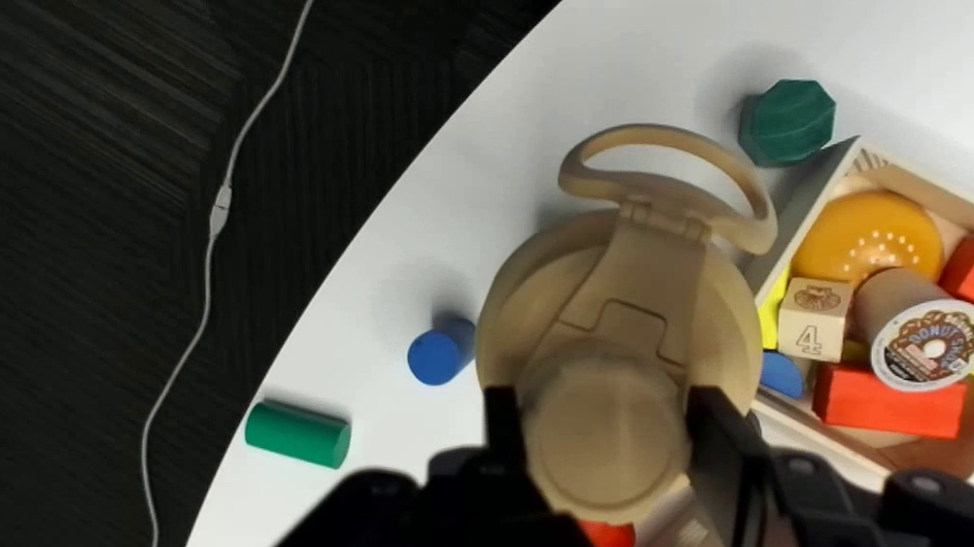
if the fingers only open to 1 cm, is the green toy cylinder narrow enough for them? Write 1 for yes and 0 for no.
0
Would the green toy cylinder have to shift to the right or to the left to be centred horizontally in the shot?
Right.
